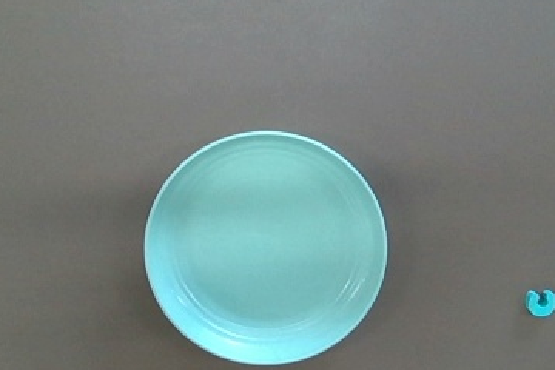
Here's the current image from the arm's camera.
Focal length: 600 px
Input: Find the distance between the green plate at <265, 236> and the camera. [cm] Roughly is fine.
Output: 51 cm.
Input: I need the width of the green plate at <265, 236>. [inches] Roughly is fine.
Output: 8 in.
